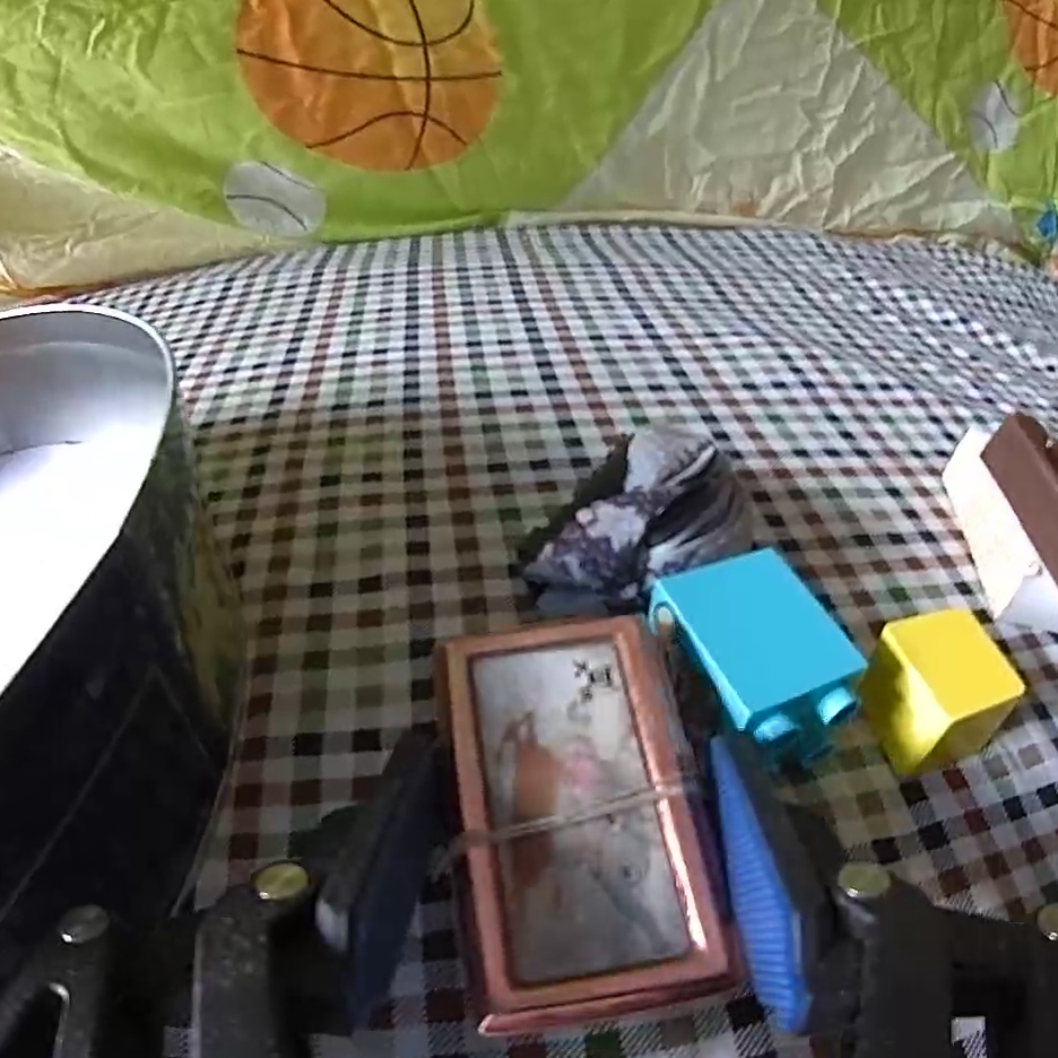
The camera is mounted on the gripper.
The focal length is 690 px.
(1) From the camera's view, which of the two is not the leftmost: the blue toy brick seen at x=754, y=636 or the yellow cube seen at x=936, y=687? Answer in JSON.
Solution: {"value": "the yellow cube"}
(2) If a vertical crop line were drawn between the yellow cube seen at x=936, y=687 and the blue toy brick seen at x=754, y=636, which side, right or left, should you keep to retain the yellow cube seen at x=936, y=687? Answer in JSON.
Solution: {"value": "right"}
